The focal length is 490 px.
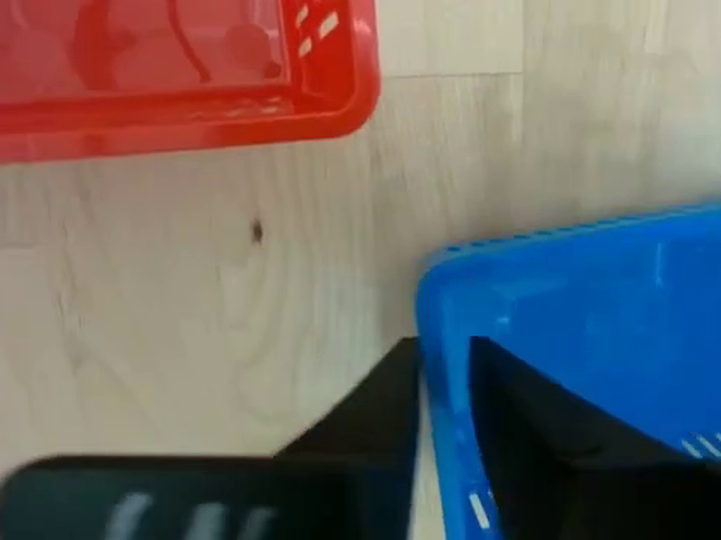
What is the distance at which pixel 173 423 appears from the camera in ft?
0.515

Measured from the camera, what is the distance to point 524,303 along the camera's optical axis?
156 millimetres

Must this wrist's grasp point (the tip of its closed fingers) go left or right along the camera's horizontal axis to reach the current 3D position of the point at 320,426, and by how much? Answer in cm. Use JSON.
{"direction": "left", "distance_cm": 2.4}

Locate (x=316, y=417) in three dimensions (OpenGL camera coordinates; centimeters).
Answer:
(-1.4, -4.9, -16.3)

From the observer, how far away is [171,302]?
0.482ft

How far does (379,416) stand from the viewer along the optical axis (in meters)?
0.068

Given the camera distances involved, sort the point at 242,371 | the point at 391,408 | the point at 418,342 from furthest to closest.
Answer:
the point at 242,371
the point at 418,342
the point at 391,408

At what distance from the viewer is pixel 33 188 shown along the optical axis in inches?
5.29

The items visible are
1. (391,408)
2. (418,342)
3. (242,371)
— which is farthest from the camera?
(242,371)

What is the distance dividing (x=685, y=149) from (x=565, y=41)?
0.056m

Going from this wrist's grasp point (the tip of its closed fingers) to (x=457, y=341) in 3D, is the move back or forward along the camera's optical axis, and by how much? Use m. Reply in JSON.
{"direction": "forward", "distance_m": 0.047}

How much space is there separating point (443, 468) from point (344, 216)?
0.075m

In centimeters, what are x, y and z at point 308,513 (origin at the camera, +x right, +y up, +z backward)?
(-0.4, -1.8, -3.6)

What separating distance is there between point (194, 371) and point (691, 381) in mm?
174

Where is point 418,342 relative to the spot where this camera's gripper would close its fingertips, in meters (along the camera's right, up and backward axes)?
(-0.006, 0.005, 0.009)

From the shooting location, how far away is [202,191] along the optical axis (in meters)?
0.140

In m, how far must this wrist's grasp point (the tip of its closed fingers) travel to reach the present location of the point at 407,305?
0.050

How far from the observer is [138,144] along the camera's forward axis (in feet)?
0.272

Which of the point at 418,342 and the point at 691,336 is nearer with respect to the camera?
the point at 418,342

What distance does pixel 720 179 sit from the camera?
0.158 meters

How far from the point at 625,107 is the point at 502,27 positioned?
48mm

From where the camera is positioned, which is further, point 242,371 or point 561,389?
point 242,371

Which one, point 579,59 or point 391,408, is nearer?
point 391,408

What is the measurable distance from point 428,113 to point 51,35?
97mm

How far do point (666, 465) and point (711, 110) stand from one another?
159mm

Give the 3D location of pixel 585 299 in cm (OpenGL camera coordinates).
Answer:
(7.5, -1.0, -15.8)

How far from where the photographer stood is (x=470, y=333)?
156mm
